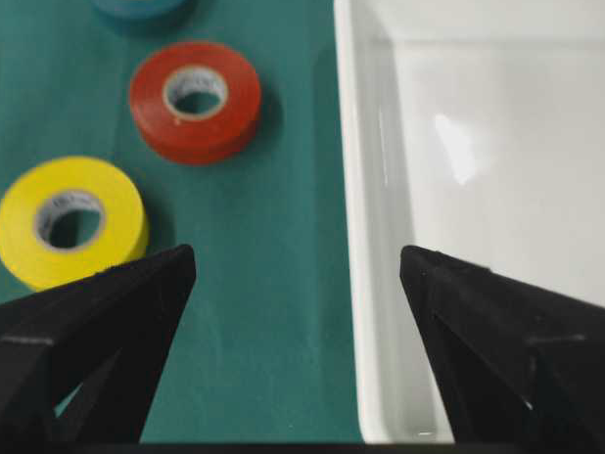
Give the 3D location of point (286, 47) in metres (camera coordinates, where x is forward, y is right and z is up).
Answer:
(0.403, -0.010, 0.113)

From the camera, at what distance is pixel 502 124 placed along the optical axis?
380 mm

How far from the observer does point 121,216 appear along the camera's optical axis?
325mm

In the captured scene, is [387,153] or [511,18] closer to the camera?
[387,153]

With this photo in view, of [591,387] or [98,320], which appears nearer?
[591,387]

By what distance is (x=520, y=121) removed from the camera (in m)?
0.381

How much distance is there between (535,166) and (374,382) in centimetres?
17.4

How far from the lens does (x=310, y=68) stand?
15.58 inches

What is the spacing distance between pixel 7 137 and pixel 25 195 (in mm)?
58

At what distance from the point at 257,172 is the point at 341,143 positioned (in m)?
0.052

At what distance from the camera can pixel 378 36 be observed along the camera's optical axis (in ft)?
1.310

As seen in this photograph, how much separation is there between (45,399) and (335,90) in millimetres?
326

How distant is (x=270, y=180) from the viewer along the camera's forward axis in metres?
0.359

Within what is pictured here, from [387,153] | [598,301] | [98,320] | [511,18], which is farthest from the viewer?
[511,18]

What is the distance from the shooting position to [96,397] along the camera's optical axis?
0.120 metres

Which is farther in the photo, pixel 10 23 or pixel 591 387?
pixel 10 23

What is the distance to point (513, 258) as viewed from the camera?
34.2 centimetres

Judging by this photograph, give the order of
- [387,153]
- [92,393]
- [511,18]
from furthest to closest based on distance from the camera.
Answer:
[511,18]
[387,153]
[92,393]

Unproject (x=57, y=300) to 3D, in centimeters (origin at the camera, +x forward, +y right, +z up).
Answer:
(10.6, -4.1, -1.2)

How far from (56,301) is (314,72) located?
0.312 meters

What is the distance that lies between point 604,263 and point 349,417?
0.162 m

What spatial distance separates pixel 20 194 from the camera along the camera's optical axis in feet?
1.078

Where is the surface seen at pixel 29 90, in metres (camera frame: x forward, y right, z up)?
(0.381, -0.163, 0.082)
